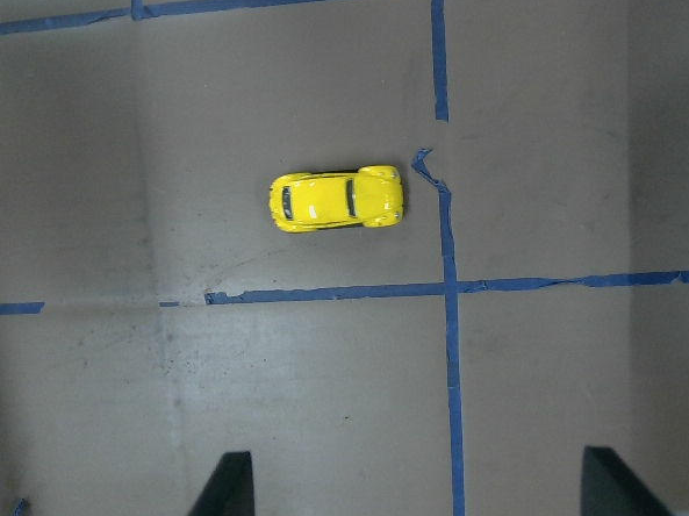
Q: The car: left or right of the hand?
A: left
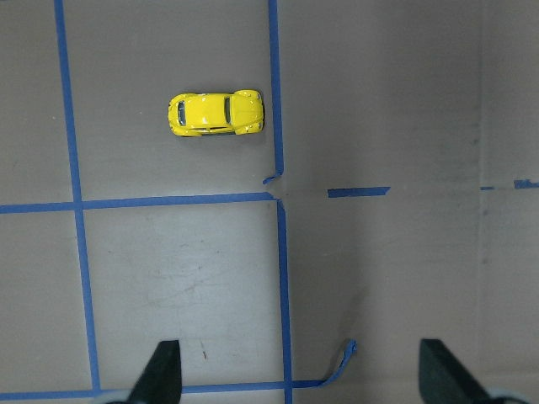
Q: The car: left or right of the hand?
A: left
